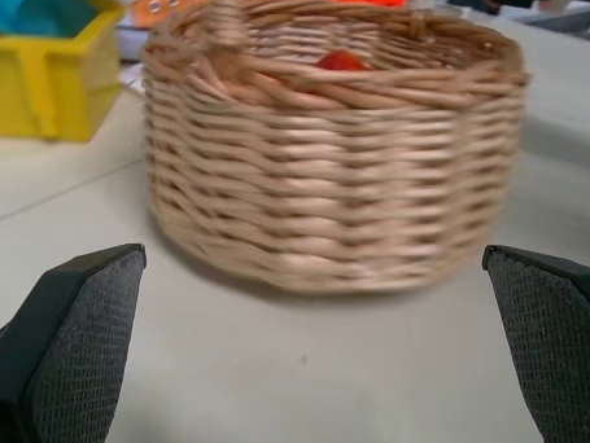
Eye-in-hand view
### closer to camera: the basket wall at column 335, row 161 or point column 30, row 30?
Going with the basket wall at column 335, row 161.

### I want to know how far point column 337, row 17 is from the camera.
Somewhere near 34.5cm.

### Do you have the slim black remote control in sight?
no

